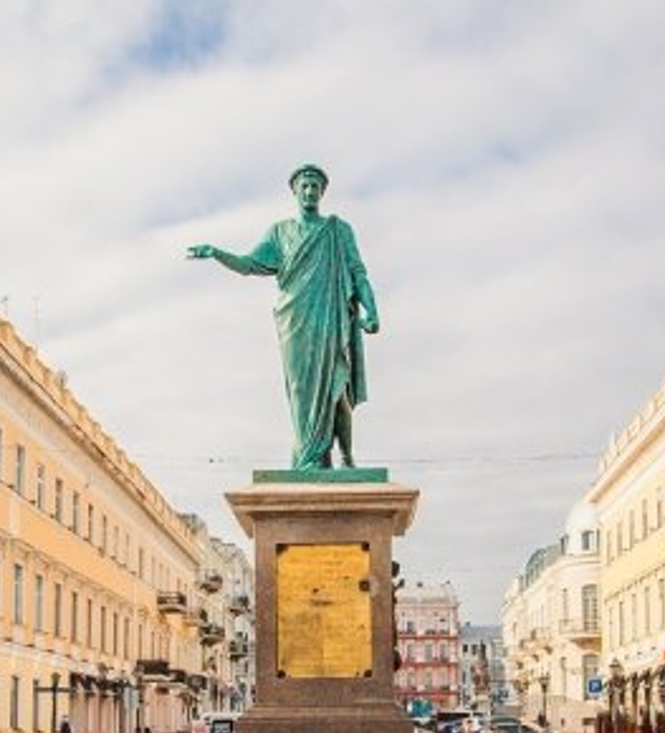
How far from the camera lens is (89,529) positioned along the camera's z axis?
59712mm

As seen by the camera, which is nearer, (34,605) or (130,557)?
(34,605)

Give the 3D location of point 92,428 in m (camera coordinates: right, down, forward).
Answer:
(-9.31, 2.42, 59.86)

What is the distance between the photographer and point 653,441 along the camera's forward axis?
58.8 metres

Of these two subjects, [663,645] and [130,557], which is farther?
[130,557]

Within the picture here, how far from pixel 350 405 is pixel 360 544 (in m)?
1.57

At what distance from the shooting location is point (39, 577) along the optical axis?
5004cm

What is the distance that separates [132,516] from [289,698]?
61.1 meters

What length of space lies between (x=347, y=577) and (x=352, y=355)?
2.17 meters

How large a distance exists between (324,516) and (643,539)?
52.6 m

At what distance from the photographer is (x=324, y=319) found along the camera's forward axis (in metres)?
12.9

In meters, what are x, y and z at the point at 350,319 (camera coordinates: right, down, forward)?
(0.15, -0.39, 13.03)

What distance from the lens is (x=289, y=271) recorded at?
1299cm

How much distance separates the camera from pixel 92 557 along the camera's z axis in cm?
5997

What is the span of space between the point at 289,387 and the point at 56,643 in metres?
41.9

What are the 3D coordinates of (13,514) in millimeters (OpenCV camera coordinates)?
(-9606, 4471, 46416)

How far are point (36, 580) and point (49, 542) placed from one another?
2006 mm

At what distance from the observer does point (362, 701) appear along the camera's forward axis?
1142 cm

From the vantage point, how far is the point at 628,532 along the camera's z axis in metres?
67.1

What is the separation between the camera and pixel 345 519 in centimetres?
1179
